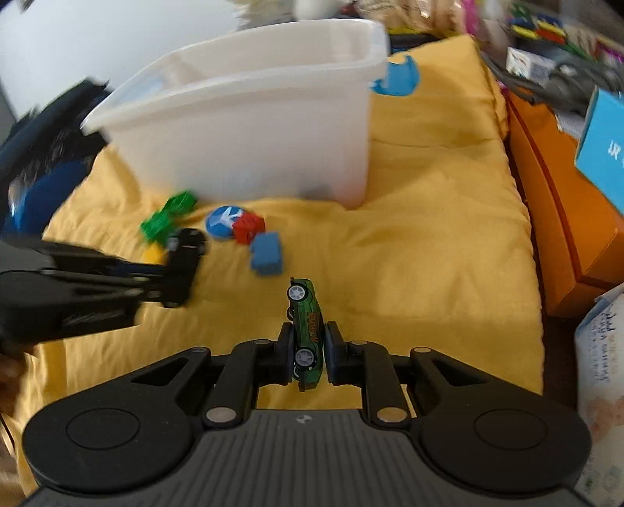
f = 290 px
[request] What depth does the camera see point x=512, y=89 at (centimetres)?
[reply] Approx. 16.1 cm
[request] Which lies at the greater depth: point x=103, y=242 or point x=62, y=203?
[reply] Point x=62, y=203
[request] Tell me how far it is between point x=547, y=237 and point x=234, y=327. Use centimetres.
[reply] Approx. 26.3 cm
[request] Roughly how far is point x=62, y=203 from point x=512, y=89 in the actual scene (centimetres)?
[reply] Approx. 92.1 cm
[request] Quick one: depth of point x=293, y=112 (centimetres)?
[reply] Approx. 17.5 cm
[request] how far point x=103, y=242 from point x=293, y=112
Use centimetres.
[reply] Approx. 25.9 cm
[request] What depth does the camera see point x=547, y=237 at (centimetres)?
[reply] Approx. 18.4 cm
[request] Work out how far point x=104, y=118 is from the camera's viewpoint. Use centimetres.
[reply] Approx. 17.8 cm
